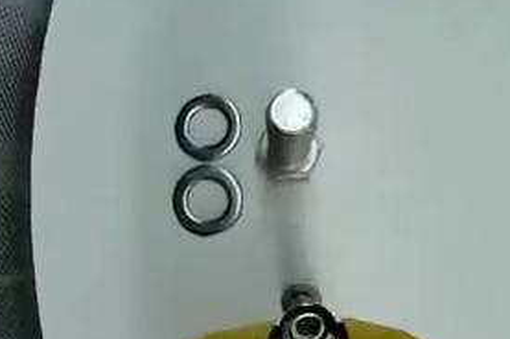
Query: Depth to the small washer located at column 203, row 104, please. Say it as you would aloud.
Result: Twenty-one centimetres
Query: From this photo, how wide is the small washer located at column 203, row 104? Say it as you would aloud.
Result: Four centimetres
